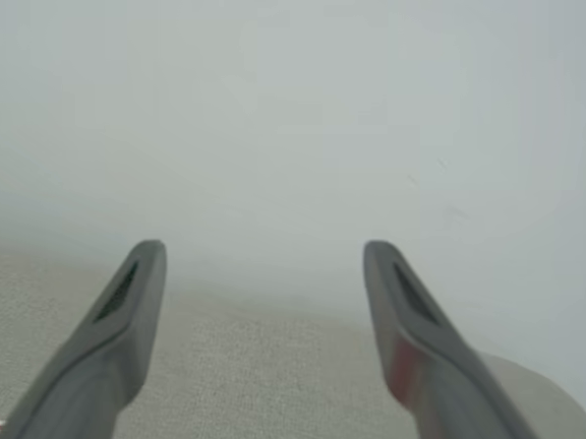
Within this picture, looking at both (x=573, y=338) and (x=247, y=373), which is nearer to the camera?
(x=247, y=373)

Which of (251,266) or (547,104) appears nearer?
(547,104)

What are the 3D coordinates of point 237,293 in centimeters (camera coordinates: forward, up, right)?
(63.9, -9.5, -7.2)

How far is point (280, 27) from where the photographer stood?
0.508 metres

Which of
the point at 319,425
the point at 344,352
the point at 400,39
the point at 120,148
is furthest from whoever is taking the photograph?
the point at 120,148

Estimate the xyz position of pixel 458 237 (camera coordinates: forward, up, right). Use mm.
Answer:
(580, -20, 186)

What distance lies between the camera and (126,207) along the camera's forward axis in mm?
608

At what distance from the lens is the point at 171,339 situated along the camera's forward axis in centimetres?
39.3

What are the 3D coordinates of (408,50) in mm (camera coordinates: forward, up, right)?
(506, 168, 114)

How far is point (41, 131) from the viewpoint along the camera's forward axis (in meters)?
0.579

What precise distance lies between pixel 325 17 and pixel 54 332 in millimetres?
383

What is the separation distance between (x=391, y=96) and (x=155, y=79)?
254mm

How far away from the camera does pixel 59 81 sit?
552 millimetres

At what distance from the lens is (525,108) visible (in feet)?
1.701

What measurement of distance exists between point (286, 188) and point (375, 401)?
10.81 inches

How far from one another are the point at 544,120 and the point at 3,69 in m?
0.594

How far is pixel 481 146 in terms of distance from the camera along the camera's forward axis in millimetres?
538

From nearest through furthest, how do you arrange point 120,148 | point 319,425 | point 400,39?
point 319,425 < point 400,39 < point 120,148

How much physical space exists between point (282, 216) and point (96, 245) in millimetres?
251

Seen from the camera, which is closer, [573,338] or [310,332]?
[310,332]

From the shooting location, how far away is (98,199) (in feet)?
1.992

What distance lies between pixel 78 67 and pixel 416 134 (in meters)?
0.378

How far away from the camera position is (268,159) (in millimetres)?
565
